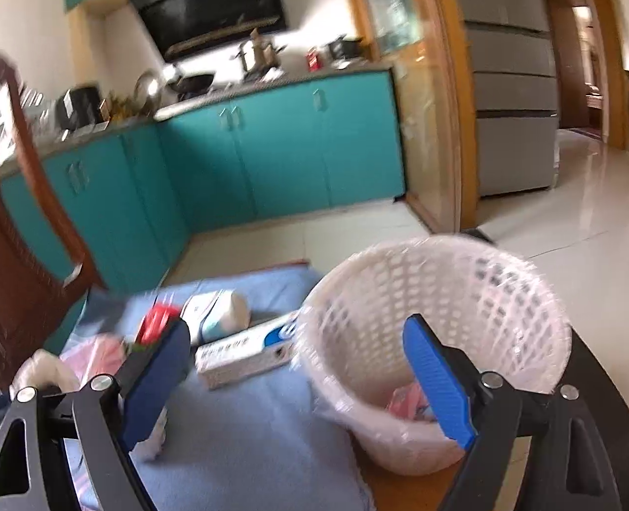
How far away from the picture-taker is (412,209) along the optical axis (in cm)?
157.4

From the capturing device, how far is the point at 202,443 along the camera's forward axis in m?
0.24

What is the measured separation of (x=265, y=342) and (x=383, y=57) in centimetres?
164.5

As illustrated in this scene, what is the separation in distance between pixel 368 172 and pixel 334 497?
5.123 ft

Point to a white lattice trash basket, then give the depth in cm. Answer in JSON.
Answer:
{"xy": [476, 293], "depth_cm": 37.5}

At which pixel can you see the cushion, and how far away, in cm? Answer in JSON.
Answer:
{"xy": [244, 451], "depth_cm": 22.6}

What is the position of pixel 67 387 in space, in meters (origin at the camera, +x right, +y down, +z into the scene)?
(-0.196, 0.112, 0.168)

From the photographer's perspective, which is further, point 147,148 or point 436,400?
point 147,148

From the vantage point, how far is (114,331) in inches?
16.36

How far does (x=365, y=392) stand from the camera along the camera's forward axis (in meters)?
0.40

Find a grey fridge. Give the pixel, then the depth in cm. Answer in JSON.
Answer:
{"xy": [510, 80], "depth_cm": 115.2}

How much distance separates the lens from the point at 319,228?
5.200 feet

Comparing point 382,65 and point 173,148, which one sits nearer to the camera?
point 382,65

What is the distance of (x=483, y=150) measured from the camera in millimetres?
1345

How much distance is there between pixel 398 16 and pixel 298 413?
1.47m

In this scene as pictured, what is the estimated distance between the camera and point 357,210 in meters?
1.69

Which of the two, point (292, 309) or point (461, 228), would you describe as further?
point (461, 228)

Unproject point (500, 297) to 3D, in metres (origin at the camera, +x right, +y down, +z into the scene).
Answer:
(0.243, 0.058, 0.341)

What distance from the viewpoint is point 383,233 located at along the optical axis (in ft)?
4.70

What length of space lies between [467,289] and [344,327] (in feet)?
0.59
